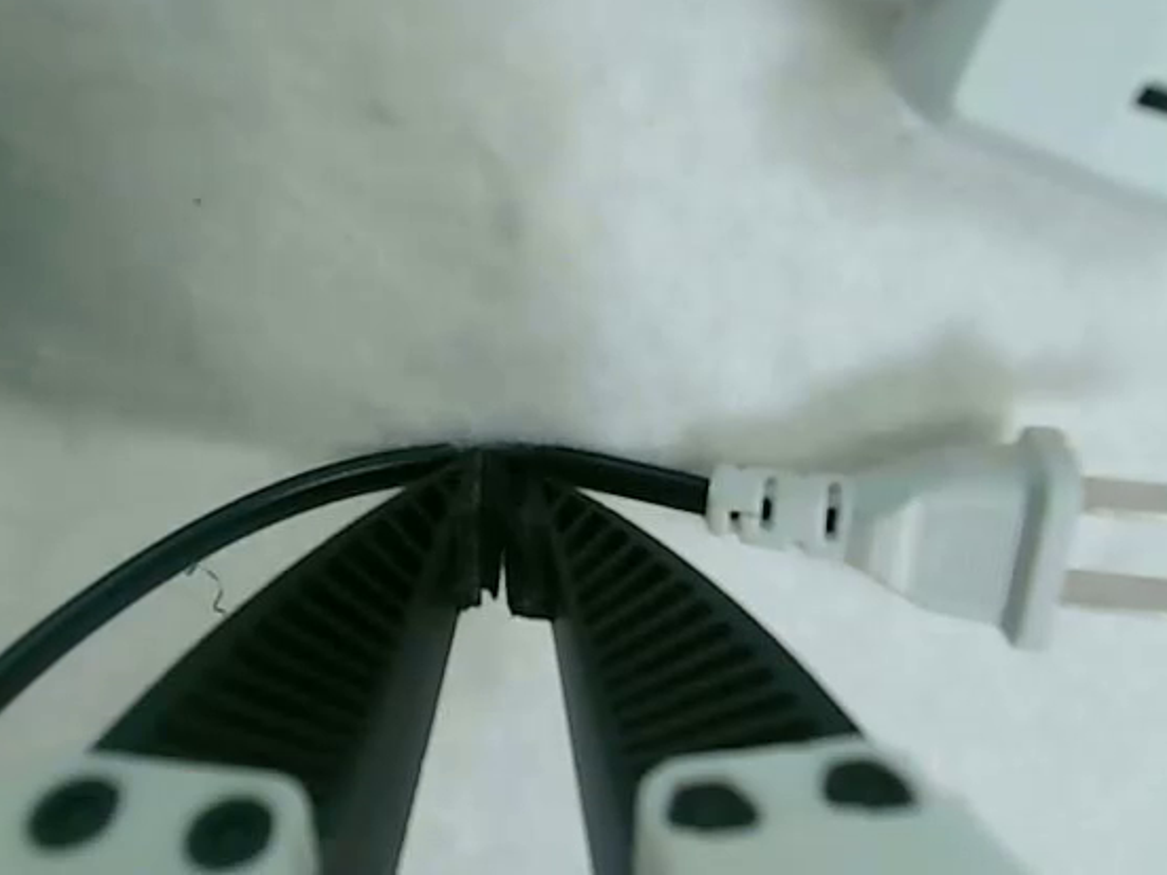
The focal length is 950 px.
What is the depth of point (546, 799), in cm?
17.9
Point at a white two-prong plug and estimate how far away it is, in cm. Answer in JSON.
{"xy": [958, 527], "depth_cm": 12.9}
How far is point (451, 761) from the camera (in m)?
0.174
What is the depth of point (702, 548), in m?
0.152
